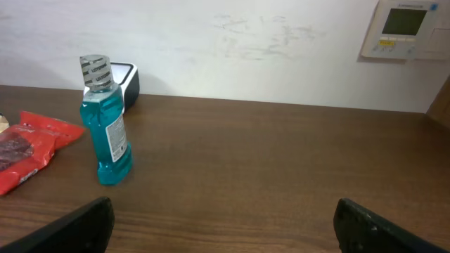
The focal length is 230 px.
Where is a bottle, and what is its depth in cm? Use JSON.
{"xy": [102, 105], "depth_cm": 27.1}
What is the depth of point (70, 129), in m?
0.40
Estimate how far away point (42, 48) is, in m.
0.58
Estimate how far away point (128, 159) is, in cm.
34.7
